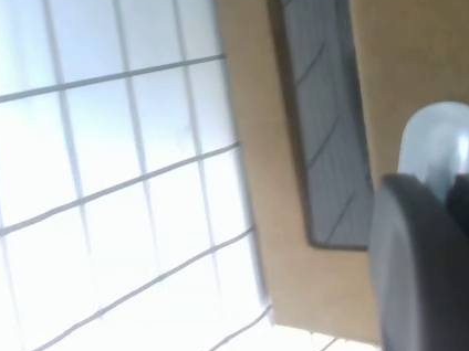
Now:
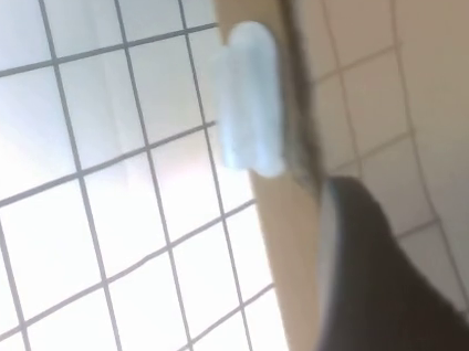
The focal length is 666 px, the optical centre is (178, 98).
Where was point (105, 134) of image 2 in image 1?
[41, 183]
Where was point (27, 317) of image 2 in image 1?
out of view
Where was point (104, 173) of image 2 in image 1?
[37, 228]
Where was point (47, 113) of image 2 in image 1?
out of view
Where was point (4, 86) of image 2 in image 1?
out of view
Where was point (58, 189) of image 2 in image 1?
out of view
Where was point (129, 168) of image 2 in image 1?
[66, 221]
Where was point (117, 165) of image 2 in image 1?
[53, 218]
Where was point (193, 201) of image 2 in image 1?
[134, 258]
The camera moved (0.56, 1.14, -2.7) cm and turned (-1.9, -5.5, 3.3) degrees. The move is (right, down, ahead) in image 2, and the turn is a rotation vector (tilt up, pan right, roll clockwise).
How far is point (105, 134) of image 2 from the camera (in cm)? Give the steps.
Same point in image 1: (41, 183)
Lens distortion: small
Without the rotation = (41, 183) rotated by (1.9, 5.5, -3.3) degrees = (111, 165)
Disparity in y = 165 - 134 = 31 px
Pixels from centre = 165 - 98 = 67 px
Depth = (focal length * move down - pixels from centre * move ahead) / disparity = (666 * 1.14 - 67 * (-2.7)) / 31 = (759.24 - (-180.9)) / 31 = 940.14 / 31 = 30.3 cm
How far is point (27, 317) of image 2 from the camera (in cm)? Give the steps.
Same point in image 1: out of view, so can't triangulate
Depth ≈ 26.6 cm
